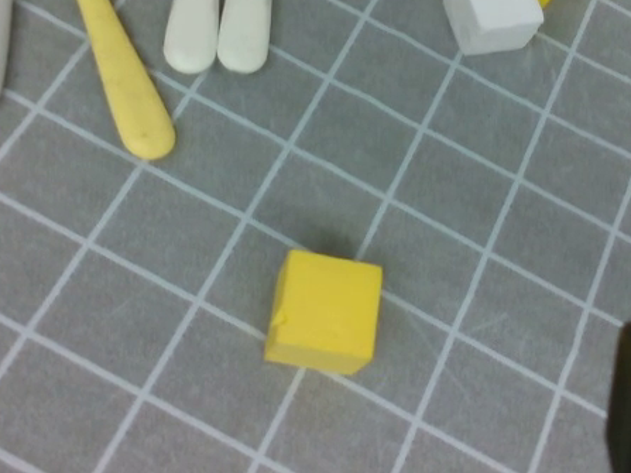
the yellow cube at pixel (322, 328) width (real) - 0.038m
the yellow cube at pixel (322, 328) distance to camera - 0.309m
